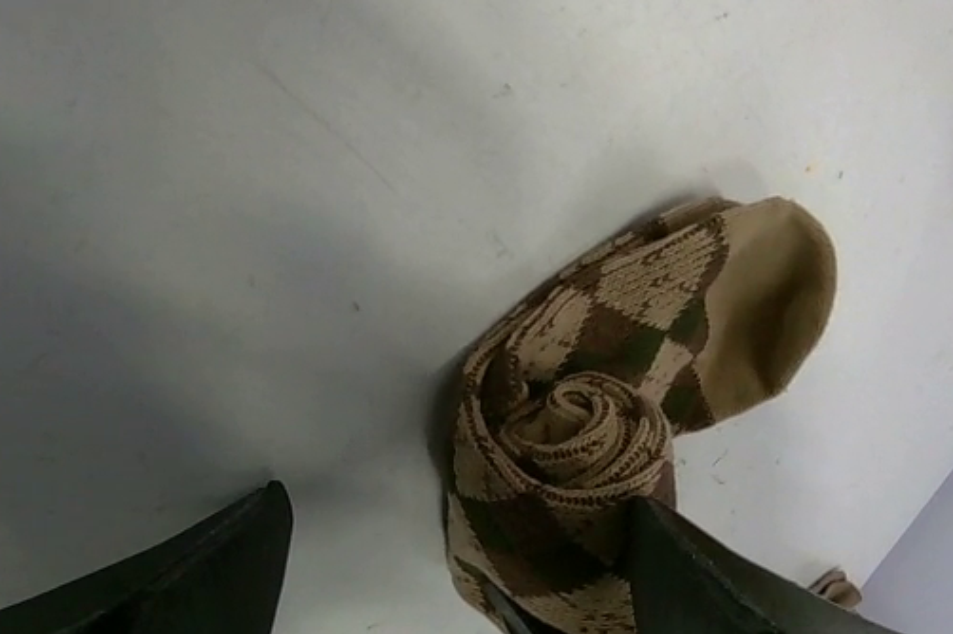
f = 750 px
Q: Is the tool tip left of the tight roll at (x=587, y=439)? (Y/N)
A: Y.
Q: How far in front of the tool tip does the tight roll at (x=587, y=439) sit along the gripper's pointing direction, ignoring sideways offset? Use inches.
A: It's 0.5 in.
